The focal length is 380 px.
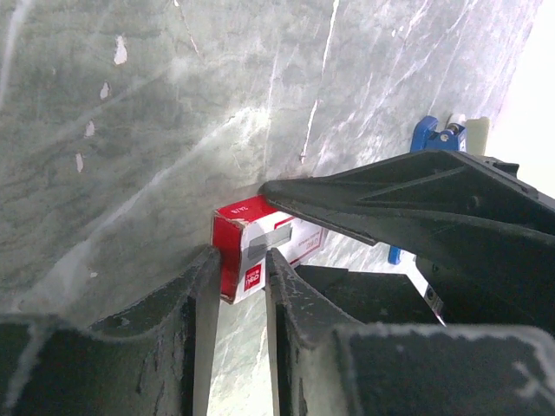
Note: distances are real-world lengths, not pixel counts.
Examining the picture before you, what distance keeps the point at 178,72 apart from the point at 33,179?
0.05 m

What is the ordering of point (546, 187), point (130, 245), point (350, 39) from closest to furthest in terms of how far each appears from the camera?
point (130, 245), point (350, 39), point (546, 187)

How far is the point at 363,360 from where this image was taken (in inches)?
1.28

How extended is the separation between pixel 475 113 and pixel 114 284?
0.50m

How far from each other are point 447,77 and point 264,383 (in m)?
0.29

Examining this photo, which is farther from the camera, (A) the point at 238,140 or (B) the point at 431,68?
(B) the point at 431,68

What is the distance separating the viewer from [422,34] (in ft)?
0.83

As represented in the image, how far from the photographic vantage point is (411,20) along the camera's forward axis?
23.2 cm

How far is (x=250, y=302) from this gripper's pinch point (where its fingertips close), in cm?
5.2

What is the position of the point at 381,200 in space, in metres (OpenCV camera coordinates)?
(0.039, -0.003, 0.144)

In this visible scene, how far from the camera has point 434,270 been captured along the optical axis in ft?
0.56

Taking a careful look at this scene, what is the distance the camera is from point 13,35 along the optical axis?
0.07 metres

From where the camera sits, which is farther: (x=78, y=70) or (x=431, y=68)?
(x=431, y=68)

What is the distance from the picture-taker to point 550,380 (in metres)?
0.03

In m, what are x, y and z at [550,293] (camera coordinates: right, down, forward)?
(0.069, 0.022, 0.097)

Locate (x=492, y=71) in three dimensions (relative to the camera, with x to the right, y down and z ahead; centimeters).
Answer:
(26.8, -17.1, 47.9)

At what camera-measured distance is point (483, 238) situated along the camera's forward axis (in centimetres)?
10.9

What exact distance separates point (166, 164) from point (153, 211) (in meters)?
0.02

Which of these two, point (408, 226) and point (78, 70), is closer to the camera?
point (78, 70)

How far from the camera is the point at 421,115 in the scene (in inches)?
12.29

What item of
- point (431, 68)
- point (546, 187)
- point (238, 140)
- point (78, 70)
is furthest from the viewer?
point (546, 187)

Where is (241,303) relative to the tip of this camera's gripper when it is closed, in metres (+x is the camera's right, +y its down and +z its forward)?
(-0.004, 0.029, 0.037)

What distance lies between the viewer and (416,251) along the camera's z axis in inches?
4.92

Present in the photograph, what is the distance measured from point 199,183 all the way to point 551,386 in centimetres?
11.6

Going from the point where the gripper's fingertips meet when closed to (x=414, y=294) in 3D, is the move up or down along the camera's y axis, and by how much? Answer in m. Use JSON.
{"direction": "down", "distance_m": 0.020}

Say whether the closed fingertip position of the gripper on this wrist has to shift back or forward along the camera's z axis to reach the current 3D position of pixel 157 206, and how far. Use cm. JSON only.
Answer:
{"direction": "back", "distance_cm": 2.7}

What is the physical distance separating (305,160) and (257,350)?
0.375 feet
